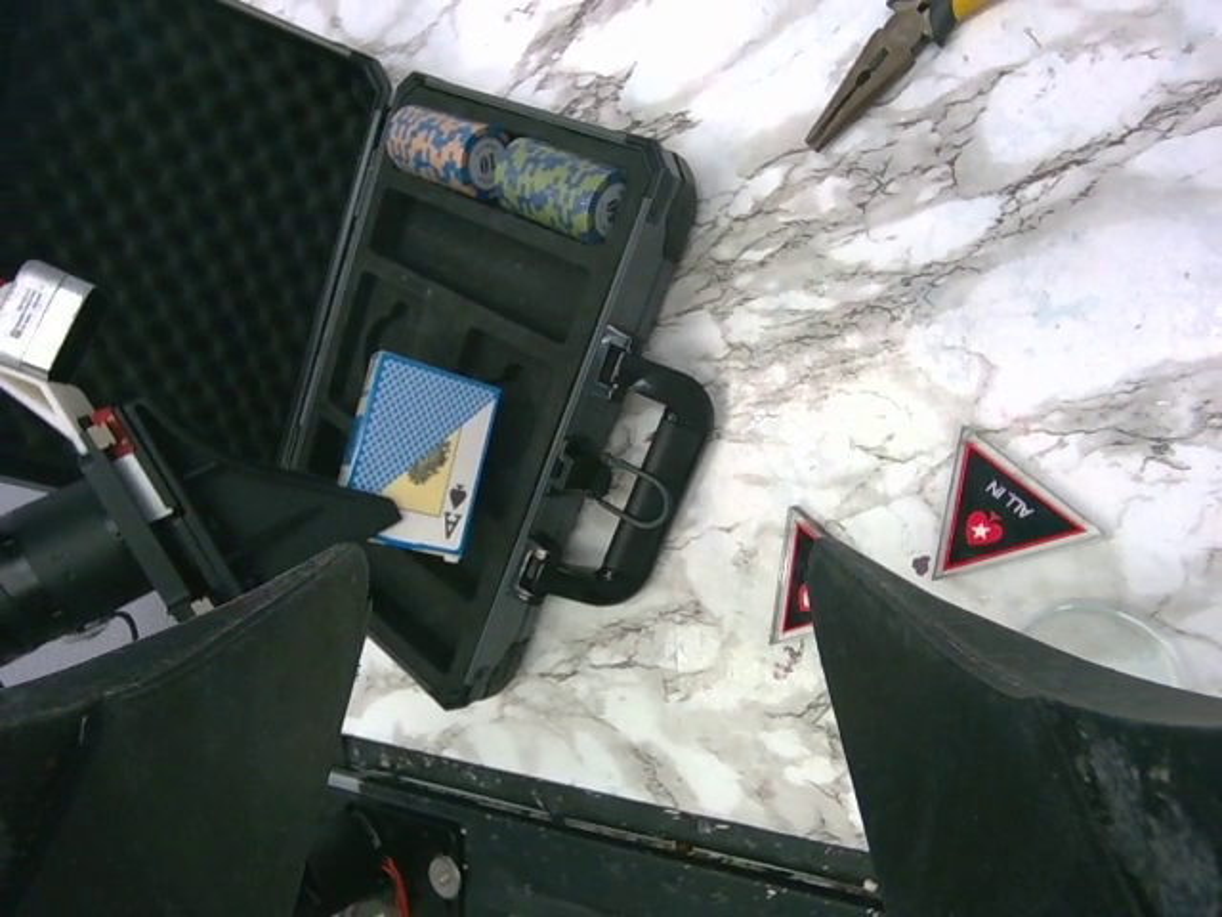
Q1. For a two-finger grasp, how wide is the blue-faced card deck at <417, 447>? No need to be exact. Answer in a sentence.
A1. It's about 64 mm across.

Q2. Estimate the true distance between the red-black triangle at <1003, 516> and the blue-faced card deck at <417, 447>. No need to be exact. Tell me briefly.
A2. Looks like 270 mm.

